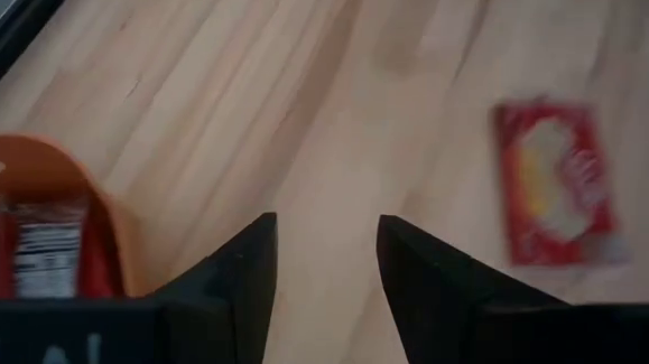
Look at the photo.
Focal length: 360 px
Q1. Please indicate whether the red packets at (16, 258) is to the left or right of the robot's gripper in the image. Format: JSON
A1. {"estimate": "left"}

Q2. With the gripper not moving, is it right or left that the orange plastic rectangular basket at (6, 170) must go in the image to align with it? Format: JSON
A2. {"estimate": "right"}

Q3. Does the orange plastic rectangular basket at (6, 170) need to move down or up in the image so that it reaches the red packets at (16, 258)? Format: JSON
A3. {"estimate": "down"}

